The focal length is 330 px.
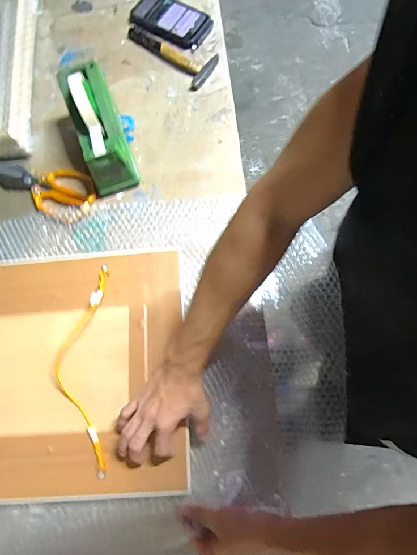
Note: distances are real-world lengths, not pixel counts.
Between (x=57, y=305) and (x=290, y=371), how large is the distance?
0.387 m

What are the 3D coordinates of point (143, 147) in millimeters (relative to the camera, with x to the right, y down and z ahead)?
(-122, -242, 669)

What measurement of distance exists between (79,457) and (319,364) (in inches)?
14.85

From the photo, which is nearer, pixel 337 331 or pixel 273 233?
pixel 273 233

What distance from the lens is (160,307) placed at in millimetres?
530

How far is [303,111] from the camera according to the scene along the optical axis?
171.3cm

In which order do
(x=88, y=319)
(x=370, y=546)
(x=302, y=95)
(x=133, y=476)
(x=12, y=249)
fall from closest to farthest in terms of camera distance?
(x=370, y=546) → (x=133, y=476) → (x=88, y=319) → (x=12, y=249) → (x=302, y=95)

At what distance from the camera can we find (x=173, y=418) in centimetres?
41.6

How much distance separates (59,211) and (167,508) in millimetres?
522

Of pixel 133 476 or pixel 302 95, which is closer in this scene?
pixel 133 476

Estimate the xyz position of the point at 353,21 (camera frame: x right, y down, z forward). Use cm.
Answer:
(73.0, -126.5, 179.3)

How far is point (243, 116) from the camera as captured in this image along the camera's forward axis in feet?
5.522

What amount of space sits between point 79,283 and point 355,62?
1922 mm

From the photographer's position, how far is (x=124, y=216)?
0.629 meters

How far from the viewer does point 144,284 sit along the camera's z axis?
54.1cm

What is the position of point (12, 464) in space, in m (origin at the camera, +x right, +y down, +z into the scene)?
(-0.287, 0.274, 0.472)

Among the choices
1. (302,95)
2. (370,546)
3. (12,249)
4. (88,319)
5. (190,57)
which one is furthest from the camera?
(302,95)

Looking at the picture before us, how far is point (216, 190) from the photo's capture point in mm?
624

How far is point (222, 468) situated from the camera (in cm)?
46.0

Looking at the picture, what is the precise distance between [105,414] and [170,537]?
19.2cm

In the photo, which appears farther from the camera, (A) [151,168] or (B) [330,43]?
(B) [330,43]

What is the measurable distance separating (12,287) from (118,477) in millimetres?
351

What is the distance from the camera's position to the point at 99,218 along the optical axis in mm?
628
